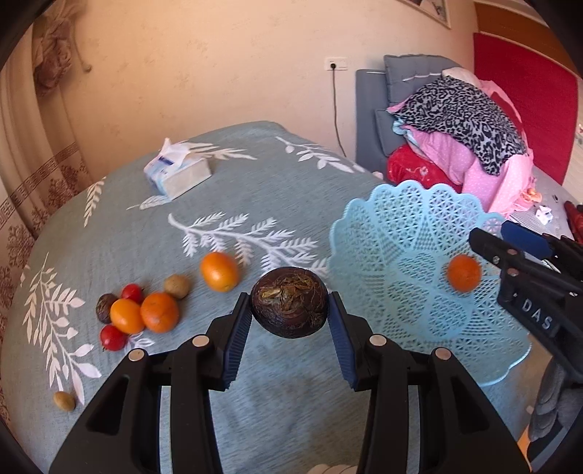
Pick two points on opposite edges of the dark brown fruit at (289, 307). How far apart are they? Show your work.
Physical size: about 3.8 cm
Edges: (289, 266), (289, 338)
Size in pixels = 338 - 266 = 72 px
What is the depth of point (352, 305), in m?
0.18
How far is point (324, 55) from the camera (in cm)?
101.9
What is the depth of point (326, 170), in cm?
35.4
